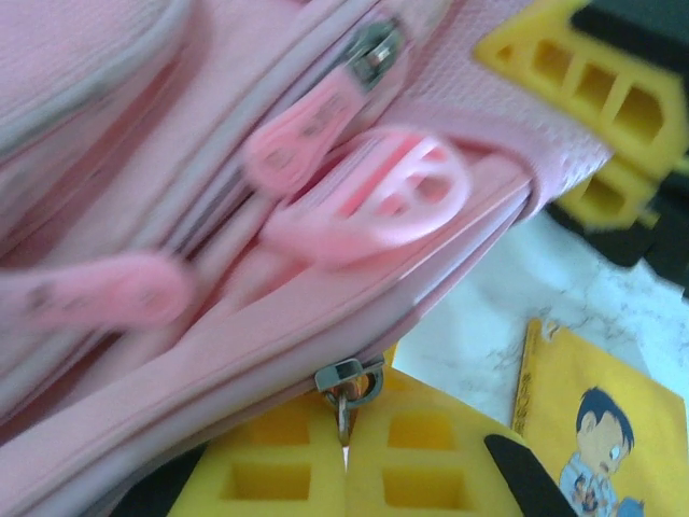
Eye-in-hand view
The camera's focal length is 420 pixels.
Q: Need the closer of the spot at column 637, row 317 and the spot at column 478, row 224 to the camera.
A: the spot at column 478, row 224
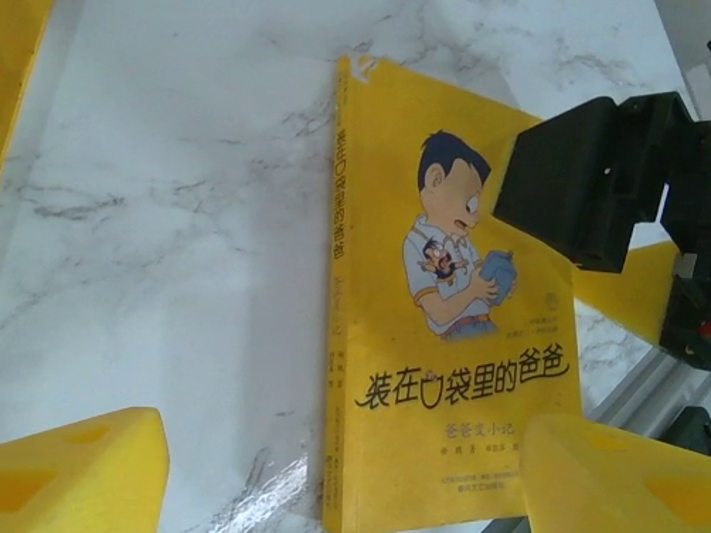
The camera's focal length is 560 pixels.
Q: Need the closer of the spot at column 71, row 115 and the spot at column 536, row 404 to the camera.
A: the spot at column 71, row 115
